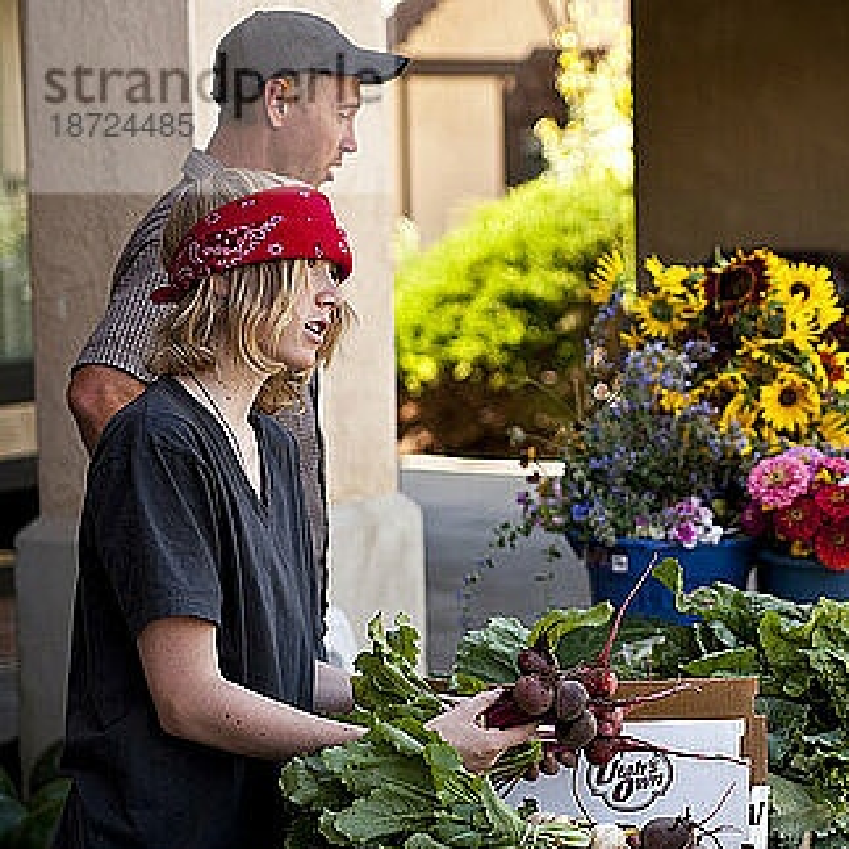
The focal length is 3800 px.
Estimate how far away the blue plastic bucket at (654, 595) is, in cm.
772.7
